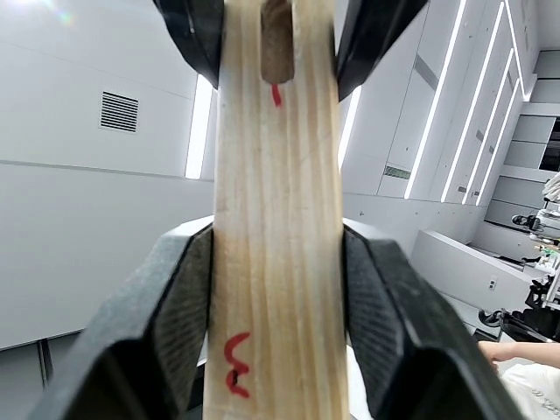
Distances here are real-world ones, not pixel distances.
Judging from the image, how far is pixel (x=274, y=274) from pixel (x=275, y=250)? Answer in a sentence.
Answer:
The vector from pixel (x=274, y=274) to pixel (x=275, y=250) has a length of 7 millimetres.
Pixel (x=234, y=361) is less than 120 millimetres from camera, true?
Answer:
yes
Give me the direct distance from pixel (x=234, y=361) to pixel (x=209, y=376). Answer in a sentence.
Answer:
The distance of pixel (x=234, y=361) from pixel (x=209, y=376) is about 8 millimetres.
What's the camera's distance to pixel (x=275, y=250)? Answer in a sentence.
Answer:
The distance between the lens and pixel (x=275, y=250) is 83 millimetres.
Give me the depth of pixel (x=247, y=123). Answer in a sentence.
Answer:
From the lens, pixel (x=247, y=123) is about 89 millimetres away.
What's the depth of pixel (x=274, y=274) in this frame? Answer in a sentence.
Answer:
Along the camera's viewing axis, pixel (x=274, y=274) is 81 millimetres out.
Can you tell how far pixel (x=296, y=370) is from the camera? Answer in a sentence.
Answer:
Pixel (x=296, y=370) lies at roughly 77 millimetres from the camera.
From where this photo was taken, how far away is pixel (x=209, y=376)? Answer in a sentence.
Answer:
In camera coordinates, pixel (x=209, y=376) has a depth of 78 millimetres.
